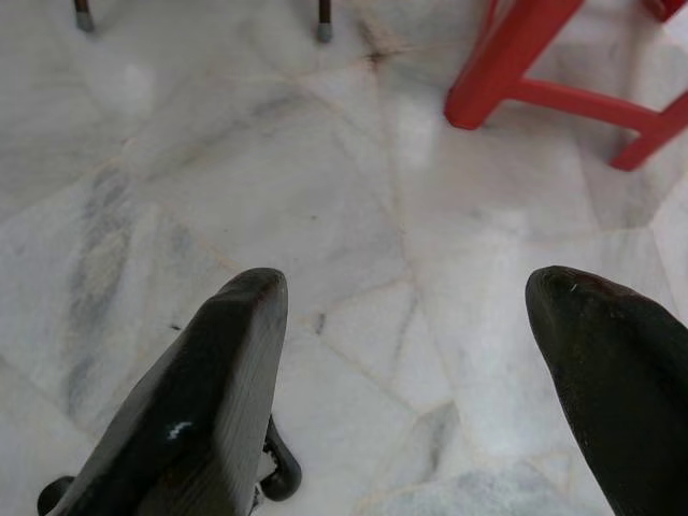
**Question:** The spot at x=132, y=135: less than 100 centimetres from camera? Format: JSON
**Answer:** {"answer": true}

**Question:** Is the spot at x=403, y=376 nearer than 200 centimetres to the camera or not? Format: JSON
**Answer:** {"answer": true}

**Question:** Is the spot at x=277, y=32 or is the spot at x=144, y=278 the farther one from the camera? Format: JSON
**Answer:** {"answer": "spot at x=277, y=32"}

